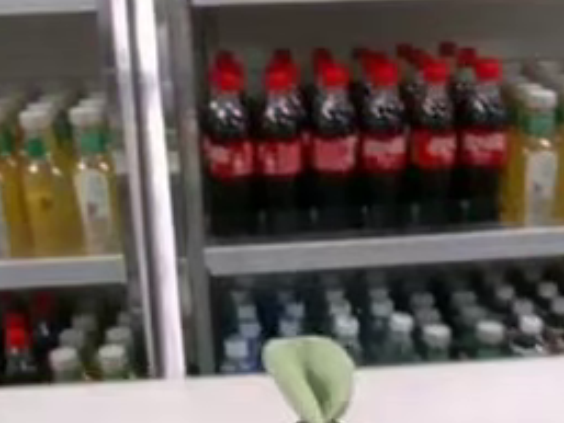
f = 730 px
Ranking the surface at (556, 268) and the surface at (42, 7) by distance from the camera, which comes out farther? The surface at (556, 268) is the farther one.
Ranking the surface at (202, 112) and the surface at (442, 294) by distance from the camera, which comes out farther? The surface at (442, 294) is the farther one.
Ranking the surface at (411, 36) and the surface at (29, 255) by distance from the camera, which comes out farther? The surface at (411, 36) is the farther one.
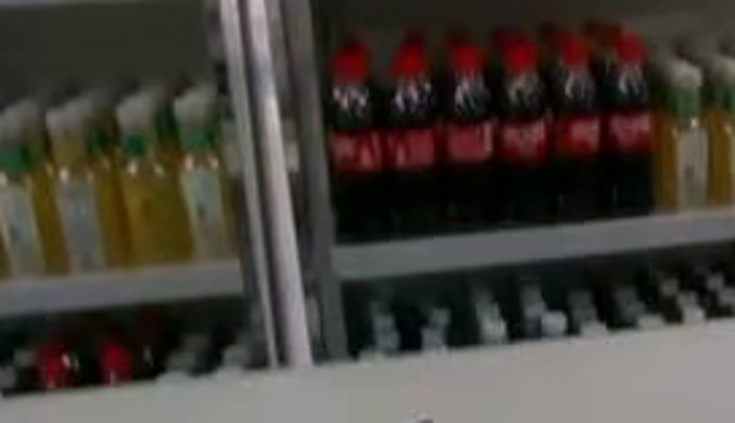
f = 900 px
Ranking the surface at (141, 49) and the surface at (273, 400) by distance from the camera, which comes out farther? The surface at (141, 49) is the farther one.
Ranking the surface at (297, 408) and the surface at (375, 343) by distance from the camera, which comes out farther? The surface at (375, 343) is the farther one.
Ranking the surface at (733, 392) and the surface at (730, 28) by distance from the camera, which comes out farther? The surface at (730, 28) is the farther one.
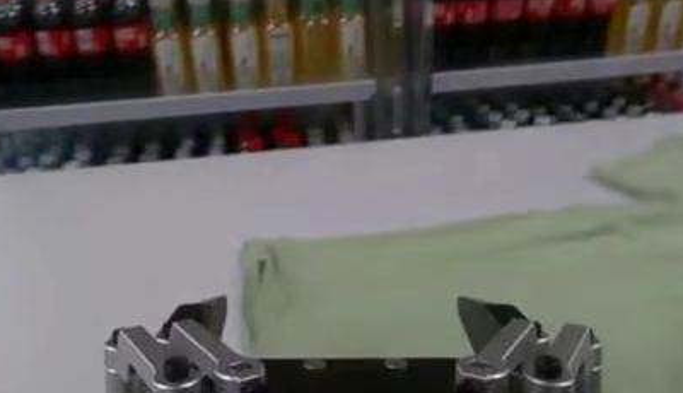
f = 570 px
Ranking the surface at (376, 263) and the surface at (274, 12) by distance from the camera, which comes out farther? The surface at (274, 12) is the farther one.
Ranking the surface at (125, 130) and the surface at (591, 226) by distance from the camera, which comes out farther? The surface at (125, 130) is the farther one.
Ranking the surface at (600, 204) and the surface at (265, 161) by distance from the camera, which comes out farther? The surface at (265, 161) is the farther one.
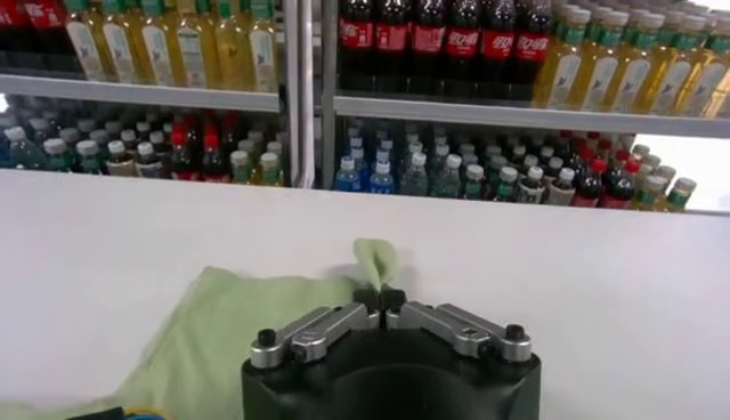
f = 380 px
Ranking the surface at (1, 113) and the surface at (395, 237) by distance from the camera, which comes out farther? The surface at (1, 113) is the farther one.
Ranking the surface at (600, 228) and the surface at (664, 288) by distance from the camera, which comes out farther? The surface at (600, 228) is the farther one.
